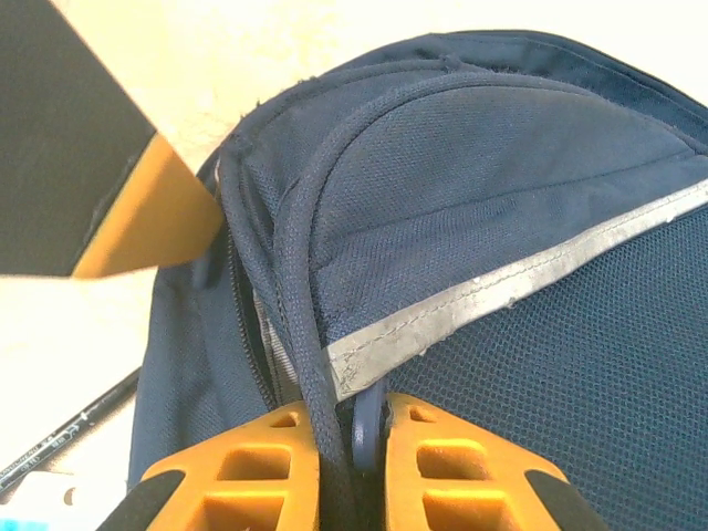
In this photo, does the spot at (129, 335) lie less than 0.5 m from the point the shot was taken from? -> Yep
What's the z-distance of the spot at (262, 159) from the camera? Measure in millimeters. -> 109
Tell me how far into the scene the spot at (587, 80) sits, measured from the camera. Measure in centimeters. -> 22.4
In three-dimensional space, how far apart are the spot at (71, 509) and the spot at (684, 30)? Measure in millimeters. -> 513
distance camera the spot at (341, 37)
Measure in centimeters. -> 35.3
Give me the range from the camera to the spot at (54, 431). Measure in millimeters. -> 216
